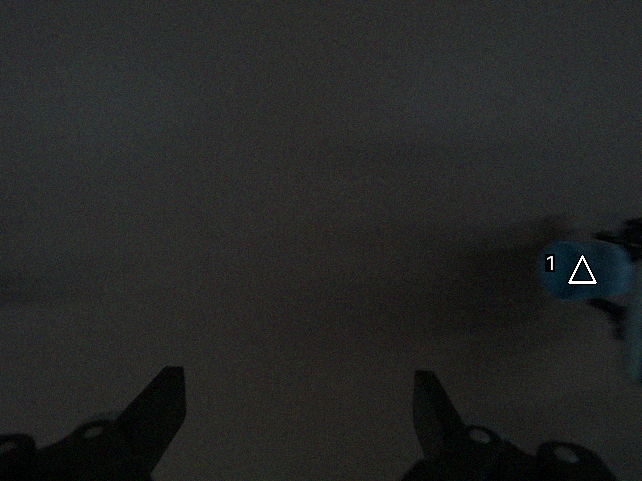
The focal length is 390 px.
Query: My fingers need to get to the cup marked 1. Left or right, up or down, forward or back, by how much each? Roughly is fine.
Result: Right by 12 inches, up by 0 inches and forward by 11 inches.
